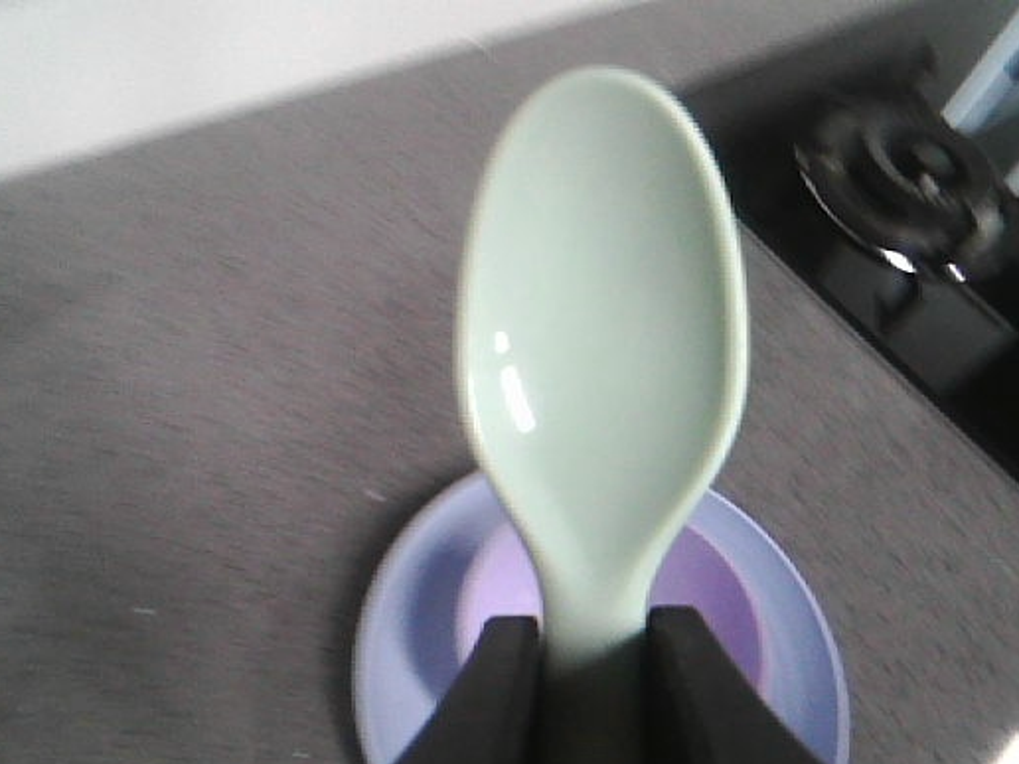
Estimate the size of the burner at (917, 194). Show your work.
Real span ≈ 15.1 cm
Opposite edges: (821, 118), (990, 251)
Span in the image = √((990 − 821)² + (251 − 118)²) = 215 px
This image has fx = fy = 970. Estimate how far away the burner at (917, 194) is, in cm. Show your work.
Depth = focal length × real span ÷ span in the image = 970 × 15.1 ÷ 215 = 68.1 cm
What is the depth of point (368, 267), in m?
0.535
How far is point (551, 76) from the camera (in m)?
0.672
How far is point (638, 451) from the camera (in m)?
0.123
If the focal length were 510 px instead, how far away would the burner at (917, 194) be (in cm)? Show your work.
Depth = focal length × real span ÷ span in the image = 510 × 15.1 ÷ 215 = 35.8 cm
